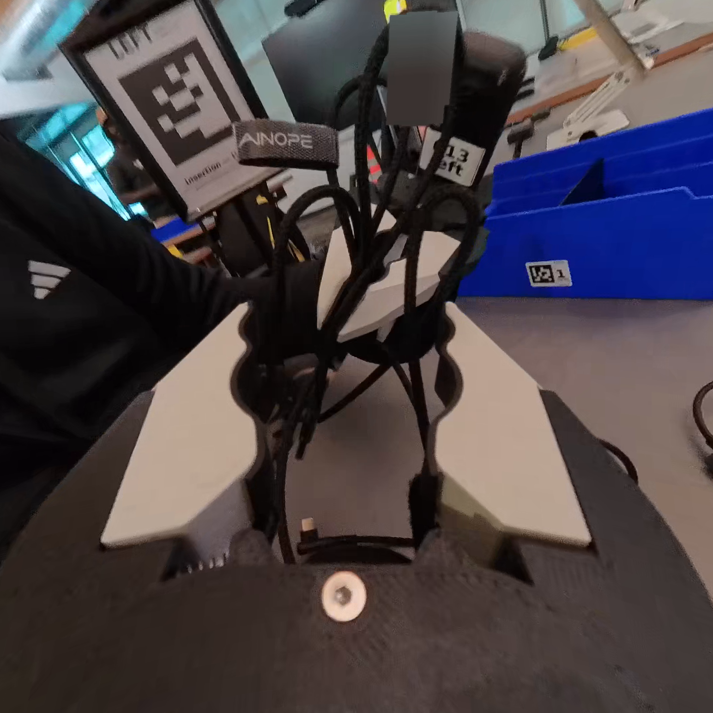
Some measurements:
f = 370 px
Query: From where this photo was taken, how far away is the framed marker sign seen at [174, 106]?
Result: 63.1 cm.
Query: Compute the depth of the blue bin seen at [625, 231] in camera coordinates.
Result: 30.7 cm.
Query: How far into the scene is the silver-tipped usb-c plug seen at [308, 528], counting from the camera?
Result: 27.7 cm.
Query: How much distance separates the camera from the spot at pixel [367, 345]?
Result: 23.0 cm.
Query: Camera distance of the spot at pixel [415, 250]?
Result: 14.2 cm.
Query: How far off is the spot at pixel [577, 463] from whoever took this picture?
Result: 7.5 cm.
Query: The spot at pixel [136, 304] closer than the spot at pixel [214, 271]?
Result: Yes.
